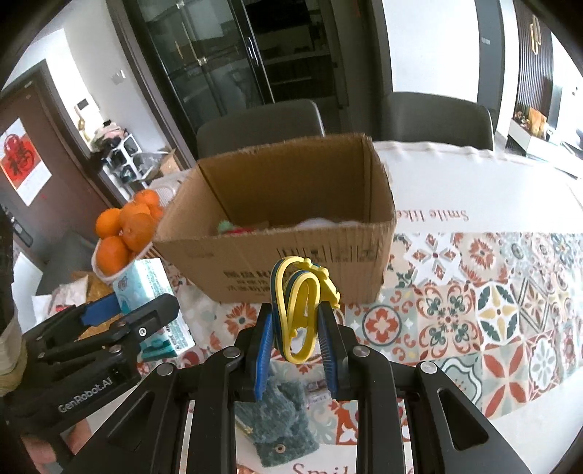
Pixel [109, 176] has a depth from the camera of 132.6 centimetres.
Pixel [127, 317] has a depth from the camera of 9.9 centimetres.
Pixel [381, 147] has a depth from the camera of 46.9 centimetres.
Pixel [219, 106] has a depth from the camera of 125.3 centimetres.
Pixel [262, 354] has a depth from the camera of 7.8 centimetres.
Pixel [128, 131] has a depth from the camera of 124.5 centimetres.
